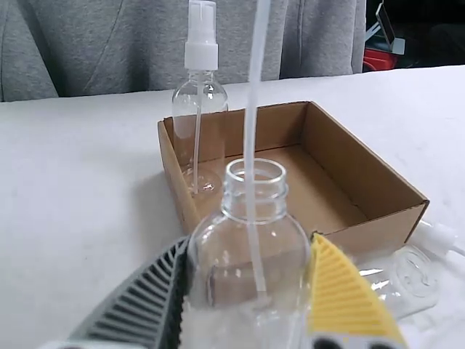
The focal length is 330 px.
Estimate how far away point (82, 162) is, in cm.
33.4
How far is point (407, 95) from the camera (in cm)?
48.4
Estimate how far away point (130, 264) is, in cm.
24.0
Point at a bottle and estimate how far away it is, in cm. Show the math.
Position in the image: (200, 94)
Edge pixels: (172, 97), (227, 97)
Size in the image = 227 − 172 = 55 px
Physical size ≈ 4.2 cm
Distance = focal length × physical size ÷ size in the image = 330 × 4.2 ÷ 55 = 25.2 cm
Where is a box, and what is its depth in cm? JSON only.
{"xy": [347, 196], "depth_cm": 30.6}
